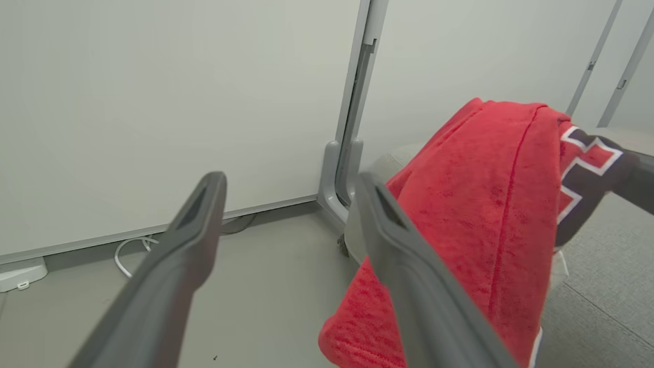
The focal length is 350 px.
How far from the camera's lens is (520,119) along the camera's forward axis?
18.8 centimetres

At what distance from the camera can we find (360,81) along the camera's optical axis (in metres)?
0.840

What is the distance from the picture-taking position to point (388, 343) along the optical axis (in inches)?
7.79

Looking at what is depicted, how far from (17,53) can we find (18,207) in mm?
279

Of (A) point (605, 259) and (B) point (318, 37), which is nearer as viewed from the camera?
(A) point (605, 259)

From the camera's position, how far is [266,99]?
0.727m

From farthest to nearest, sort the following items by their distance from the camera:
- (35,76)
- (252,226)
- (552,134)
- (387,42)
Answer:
(252,226) > (387,42) > (35,76) > (552,134)

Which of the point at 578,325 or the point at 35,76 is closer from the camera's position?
the point at 578,325

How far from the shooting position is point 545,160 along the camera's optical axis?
6.71 inches

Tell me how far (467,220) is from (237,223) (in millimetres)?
799

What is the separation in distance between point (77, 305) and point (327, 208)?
593 mm

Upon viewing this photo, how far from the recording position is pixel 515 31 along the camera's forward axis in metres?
1.022

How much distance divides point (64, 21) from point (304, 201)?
656mm

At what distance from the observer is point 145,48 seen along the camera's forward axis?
0.552 m

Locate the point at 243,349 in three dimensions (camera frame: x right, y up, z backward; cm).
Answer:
(-15.1, -29.5, -62.6)

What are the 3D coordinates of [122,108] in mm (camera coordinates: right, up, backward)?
(-368, 135, -583)

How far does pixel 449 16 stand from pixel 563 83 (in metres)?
0.726

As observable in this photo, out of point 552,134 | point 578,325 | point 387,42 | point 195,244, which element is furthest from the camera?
point 387,42

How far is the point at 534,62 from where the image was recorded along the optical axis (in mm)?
1151

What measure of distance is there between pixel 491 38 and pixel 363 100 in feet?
1.463

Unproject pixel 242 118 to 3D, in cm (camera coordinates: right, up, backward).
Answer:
(-18.2, 14.2, -71.8)

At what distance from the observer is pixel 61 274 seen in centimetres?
68.1

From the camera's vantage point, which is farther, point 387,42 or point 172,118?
point 387,42
